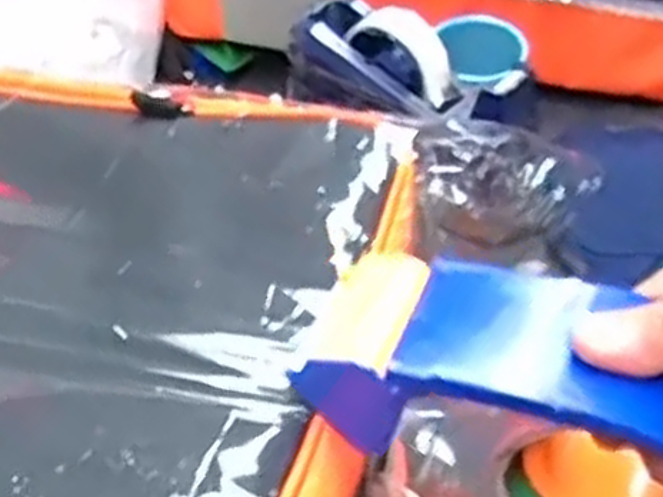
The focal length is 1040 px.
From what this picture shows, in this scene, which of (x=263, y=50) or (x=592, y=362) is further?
(x=263, y=50)

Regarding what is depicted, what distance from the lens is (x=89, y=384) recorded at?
0.36 m

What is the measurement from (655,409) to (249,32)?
0.61m

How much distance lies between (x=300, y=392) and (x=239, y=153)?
14.5cm

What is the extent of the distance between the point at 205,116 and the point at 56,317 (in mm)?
143

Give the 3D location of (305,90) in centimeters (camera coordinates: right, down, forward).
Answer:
(-2.0, -11.9, 79.2)

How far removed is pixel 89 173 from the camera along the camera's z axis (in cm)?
45.3

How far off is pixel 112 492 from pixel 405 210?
0.18 m

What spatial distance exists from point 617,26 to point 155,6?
363 millimetres

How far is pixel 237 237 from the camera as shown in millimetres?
423

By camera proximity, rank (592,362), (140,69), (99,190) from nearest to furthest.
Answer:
(592,362), (99,190), (140,69)

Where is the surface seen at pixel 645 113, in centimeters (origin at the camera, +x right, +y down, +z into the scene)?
(24.9, -10.7, 85.6)

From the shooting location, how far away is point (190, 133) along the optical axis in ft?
1.56

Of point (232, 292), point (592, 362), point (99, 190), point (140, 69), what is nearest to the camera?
point (592, 362)

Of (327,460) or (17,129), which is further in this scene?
(17,129)

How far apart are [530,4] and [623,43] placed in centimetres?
8.0

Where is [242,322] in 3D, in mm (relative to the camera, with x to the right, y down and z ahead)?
(-34, 28, 392)

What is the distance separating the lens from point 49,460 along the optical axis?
1.082 feet

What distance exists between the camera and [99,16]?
795 mm

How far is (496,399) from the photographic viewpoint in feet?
1.07

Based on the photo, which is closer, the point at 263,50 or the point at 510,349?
the point at 510,349

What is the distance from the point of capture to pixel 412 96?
743mm

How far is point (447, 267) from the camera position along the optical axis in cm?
37.1
